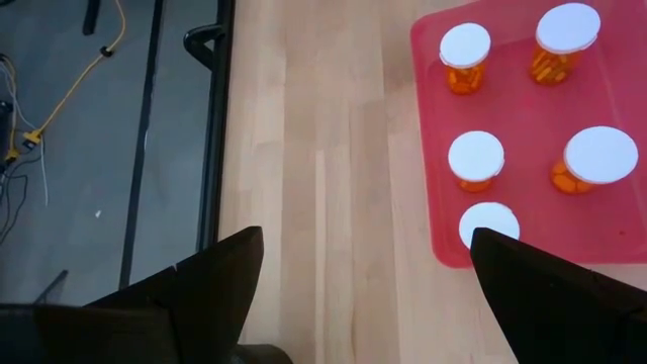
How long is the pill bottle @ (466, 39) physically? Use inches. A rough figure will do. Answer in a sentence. I'd say 3 inches.
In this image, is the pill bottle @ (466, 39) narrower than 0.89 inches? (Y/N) N
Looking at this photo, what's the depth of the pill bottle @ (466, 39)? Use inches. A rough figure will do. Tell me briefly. Estimated at 12 inches.
